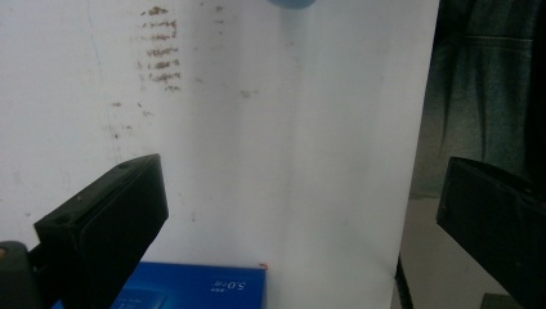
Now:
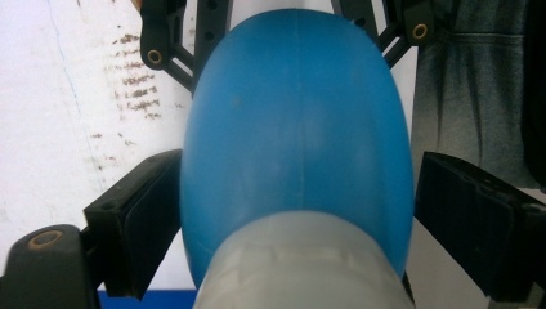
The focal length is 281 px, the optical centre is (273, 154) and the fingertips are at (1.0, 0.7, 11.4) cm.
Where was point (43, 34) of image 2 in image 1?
[74, 1]
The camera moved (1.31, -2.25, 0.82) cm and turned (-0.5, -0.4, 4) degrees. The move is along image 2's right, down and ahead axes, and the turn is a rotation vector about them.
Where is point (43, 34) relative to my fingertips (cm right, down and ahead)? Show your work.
Same point in image 1: (74, 1)
Lens distortion: small
Without the rotation = (74, 1) rotated by (0.5, 0.4, -4) degrees = (66, 13)
Parallax in x = 66 − 43 = 23 px
Pixels from centre = 66 − 273 = -207 px
Depth = (focal length × move right − pixels from centre × move ahead) / parallax = (281 × 1.31 − (-207) × 0.82) / 23 = (368.11 − (-169.74)) / 23 = 537.85 / 23 = 23.4 cm
Right of the camera ≈ -19.4 cm
Down from the camera ≈ -10.2 cm
From the fingertips = (right, down, depth) − fingertips = (-19.4, -10.2, 23.4) − (1.0, 0.7, 11.4) = (-20.4, -10.9, 12.0) cm
Is that point where the fingertips would close? no
